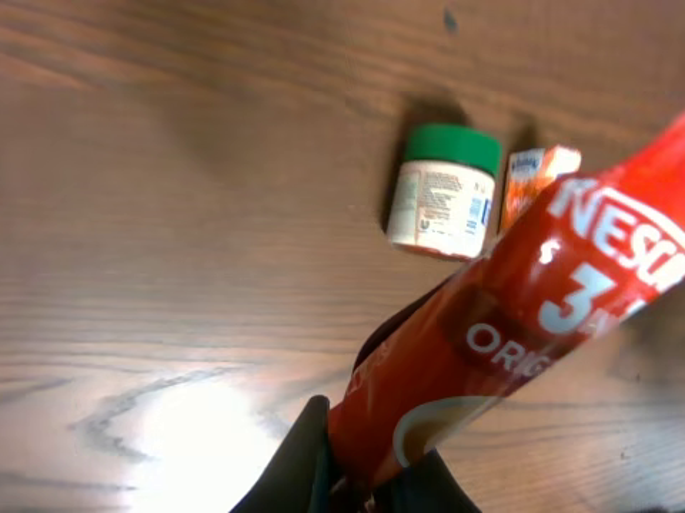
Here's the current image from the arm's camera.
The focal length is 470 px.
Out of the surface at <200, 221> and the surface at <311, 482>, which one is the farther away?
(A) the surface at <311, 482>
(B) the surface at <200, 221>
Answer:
B
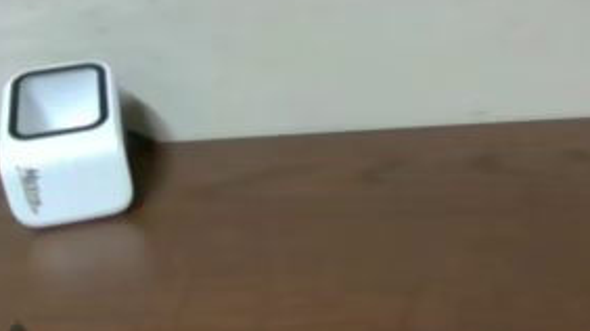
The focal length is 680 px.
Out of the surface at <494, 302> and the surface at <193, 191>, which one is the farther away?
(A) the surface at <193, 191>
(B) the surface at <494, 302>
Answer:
A
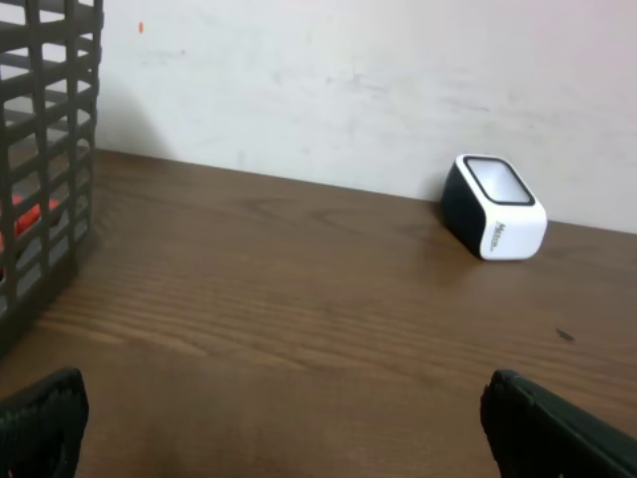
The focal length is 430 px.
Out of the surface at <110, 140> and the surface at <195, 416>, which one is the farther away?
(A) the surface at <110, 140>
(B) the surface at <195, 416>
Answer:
A
